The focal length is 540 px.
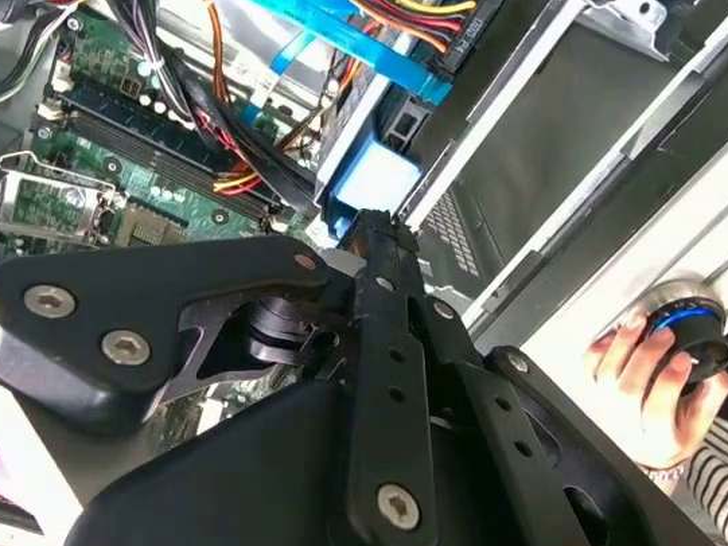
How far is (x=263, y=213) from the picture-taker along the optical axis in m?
0.35

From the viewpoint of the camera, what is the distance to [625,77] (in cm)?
22.4

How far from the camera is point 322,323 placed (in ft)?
0.36

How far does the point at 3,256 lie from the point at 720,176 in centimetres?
51.5

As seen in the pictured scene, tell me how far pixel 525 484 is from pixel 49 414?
0.07 metres

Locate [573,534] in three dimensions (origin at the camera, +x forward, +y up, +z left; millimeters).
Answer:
(72, -35, -28)

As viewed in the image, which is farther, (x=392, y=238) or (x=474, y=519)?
(x=392, y=238)

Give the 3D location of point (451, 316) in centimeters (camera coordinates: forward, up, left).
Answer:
(12.7, -1.0, -2.1)

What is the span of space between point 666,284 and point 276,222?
309 mm

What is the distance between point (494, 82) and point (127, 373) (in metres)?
0.16

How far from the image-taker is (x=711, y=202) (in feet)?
1.28

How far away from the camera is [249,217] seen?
356mm

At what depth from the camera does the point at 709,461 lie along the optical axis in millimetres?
723

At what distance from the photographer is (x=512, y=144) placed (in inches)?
12.04

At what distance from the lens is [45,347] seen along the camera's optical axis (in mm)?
63

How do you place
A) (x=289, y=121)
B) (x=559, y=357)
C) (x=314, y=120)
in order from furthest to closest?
(x=559, y=357), (x=289, y=121), (x=314, y=120)

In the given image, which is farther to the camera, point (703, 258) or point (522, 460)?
point (703, 258)

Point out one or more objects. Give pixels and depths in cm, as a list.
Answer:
- round blue-ringed knob (686, 326): 40.4 cm
